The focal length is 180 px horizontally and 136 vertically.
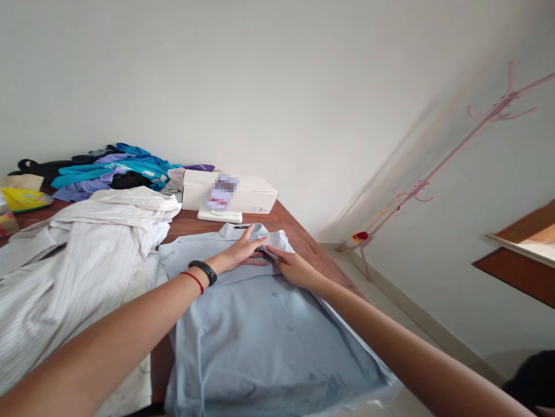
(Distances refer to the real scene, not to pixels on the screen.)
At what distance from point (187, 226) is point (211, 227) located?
0.242 feet

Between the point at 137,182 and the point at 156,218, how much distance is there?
0.330 m

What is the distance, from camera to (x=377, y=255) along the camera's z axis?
1.564 meters

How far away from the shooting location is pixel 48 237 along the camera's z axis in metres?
0.229

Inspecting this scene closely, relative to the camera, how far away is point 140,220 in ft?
1.163

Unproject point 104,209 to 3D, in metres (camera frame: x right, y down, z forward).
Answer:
(-0.390, 0.003, 0.326)

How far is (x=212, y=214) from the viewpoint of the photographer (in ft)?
1.811

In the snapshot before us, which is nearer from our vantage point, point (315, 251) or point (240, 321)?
point (240, 321)

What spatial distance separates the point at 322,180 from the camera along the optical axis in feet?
4.552

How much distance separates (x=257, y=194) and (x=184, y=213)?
0.280m

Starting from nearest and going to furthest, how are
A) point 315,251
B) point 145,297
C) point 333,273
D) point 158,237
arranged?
point 145,297
point 158,237
point 333,273
point 315,251

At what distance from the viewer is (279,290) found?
1.281ft

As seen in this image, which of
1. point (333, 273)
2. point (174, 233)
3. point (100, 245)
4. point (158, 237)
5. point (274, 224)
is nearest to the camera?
point (100, 245)

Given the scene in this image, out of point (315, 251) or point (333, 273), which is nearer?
point (333, 273)

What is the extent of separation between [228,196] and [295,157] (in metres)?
0.769

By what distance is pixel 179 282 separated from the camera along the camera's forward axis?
266mm

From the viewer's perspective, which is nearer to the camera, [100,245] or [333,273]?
[100,245]

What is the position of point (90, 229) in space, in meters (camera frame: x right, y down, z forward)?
(-0.361, 0.055, 0.274)

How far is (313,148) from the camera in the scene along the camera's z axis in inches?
46.96

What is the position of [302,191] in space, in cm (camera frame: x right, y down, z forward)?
(17.4, -16.4, 141.4)

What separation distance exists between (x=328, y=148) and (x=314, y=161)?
4.99 inches

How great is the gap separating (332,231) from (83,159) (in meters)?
1.812

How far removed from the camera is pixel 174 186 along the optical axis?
2.147ft
